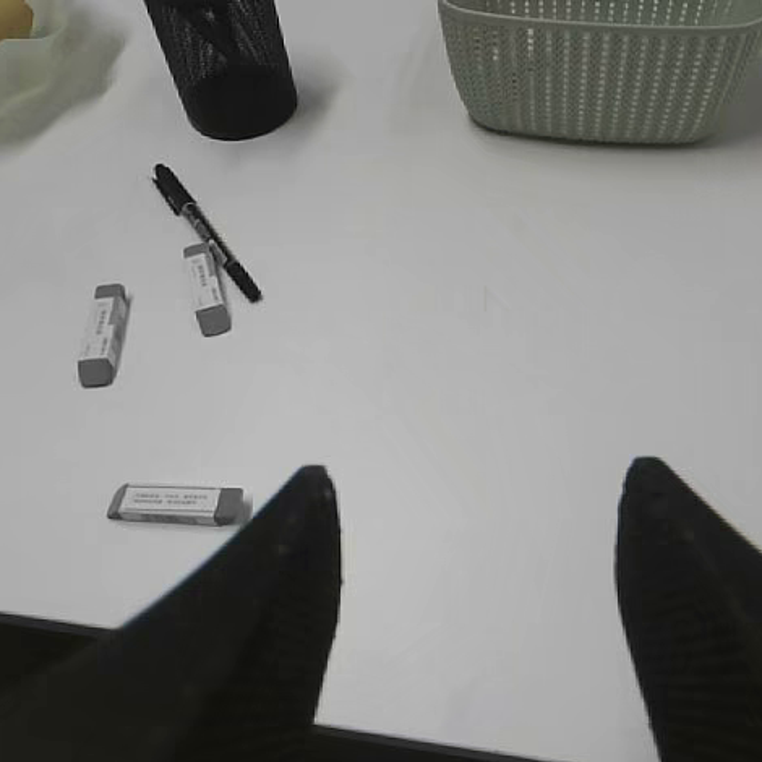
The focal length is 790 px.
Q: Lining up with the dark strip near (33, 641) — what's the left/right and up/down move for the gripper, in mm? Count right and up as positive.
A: -183, -169
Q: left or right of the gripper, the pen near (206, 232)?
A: left
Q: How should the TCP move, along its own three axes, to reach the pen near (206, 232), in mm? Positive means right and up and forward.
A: -153, -51, 357
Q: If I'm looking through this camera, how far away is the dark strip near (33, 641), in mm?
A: 331
